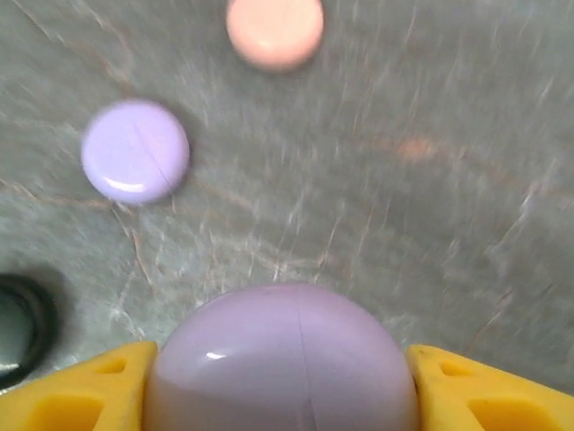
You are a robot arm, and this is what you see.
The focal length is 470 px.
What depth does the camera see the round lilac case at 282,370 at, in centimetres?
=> 7.4 centimetres
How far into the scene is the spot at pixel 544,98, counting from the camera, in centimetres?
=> 24.4 centimetres
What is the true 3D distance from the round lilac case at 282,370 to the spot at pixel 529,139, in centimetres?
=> 21.8 centimetres
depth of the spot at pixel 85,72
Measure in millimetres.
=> 240 millimetres
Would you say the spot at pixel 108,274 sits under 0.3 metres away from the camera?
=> yes
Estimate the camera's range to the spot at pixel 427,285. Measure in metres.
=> 0.224 metres
